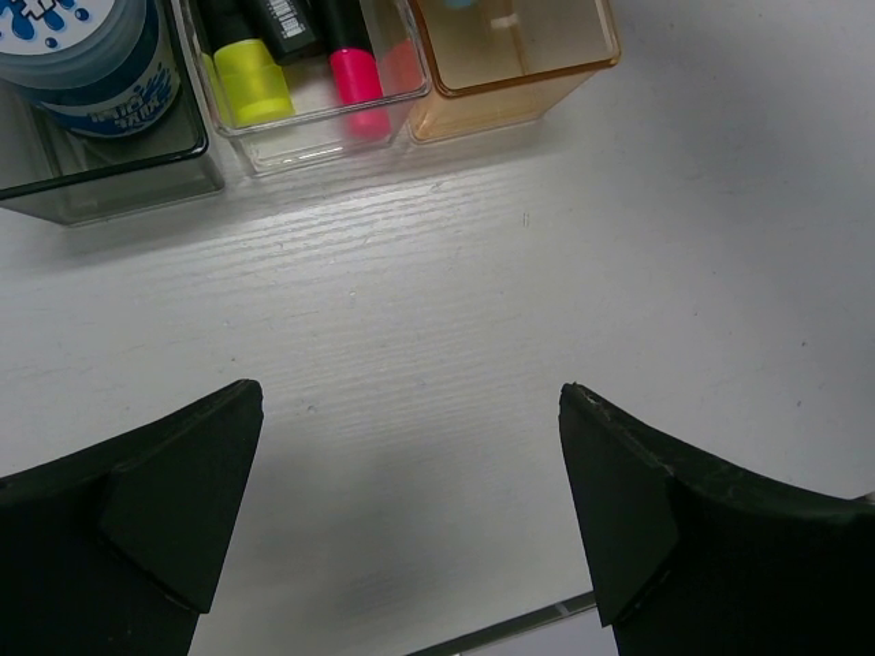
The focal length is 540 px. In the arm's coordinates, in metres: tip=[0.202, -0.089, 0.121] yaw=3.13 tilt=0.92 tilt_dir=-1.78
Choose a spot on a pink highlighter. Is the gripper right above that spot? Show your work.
Pink highlighter: at (350, 51)
Going straight down, the gripper lands at: (361, 369)
Error right in the picture ~ -0.008 m
Error up in the picture ~ 0.140 m
Picture right, in the arm's axes = (cos(yaw), sin(yaw)) = (cos(3.13), sin(3.13)) = (-1.000, 0.012)
Picture up, in the arm's axes = (-sin(yaw), cos(yaw)) = (-0.012, -1.000)
Move = error right * picture right + error up * picture up = -0.008 * (-1.000, 0.012) + 0.140 * (-0.012, -1.000) = (0.006, -0.140) m
Target = tip + move = (0.202, -0.089) + (0.006, -0.140) = (0.208, -0.229) m
Length of the move = sqrt(0.006**2 + (-0.140)**2) = 0.140 m
Lined up (within 0.02 m)? 0.140 >= 0.02, so no
